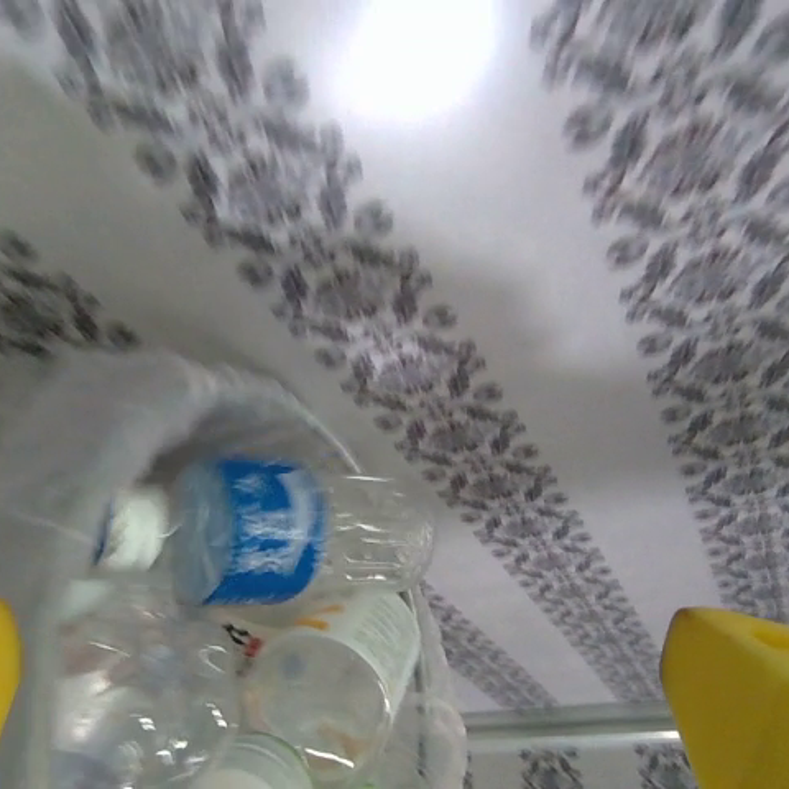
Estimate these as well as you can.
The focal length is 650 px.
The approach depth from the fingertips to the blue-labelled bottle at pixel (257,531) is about 14.0 centimetres.
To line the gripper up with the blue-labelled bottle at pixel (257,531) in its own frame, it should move 3.3 centimetres to the left and 8.9 centimetres down.
